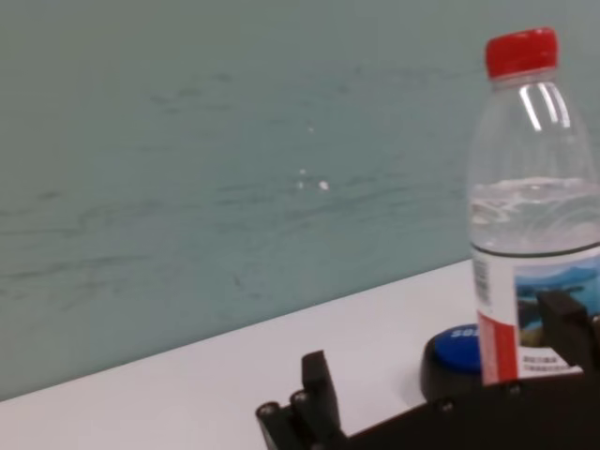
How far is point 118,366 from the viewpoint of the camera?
51.7 centimetres

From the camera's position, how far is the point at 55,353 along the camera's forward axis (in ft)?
1.61

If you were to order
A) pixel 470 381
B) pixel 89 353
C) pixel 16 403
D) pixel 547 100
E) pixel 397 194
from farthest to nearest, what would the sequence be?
1. pixel 397 194
2. pixel 89 353
3. pixel 16 403
4. pixel 470 381
5. pixel 547 100

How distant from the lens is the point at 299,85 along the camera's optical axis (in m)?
0.55

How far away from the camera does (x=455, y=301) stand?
0.56m

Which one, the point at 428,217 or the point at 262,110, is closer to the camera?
the point at 262,110

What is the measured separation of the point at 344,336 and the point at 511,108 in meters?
0.29

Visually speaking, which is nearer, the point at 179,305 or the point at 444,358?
the point at 444,358

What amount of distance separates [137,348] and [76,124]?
20.6 centimetres

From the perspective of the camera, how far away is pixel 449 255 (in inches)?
26.11

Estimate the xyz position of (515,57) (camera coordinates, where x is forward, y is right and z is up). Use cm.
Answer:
(25.9, 9.5, 8.1)

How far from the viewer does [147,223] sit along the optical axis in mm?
507

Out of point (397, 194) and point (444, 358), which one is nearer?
point (444, 358)

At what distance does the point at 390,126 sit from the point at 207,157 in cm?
20.1

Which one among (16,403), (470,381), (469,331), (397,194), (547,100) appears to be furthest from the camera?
(397,194)

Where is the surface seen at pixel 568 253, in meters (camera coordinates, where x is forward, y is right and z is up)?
(0.260, 0.120, -0.008)

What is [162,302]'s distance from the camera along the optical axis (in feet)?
1.72

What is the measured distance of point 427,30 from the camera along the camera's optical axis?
0.60 meters

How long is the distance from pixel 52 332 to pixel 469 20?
0.52 metres

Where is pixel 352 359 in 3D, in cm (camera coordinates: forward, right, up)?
(46.3, 3.7, -10.2)

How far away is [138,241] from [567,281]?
365mm

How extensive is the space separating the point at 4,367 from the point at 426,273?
431 mm

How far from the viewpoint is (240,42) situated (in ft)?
1.69
